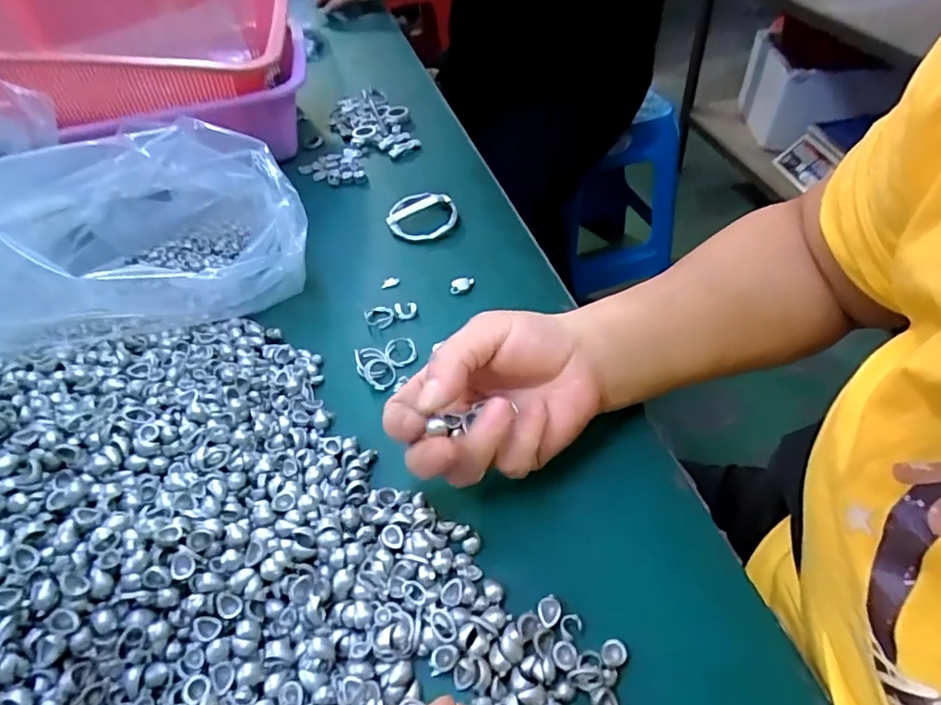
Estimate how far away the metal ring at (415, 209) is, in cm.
47.2
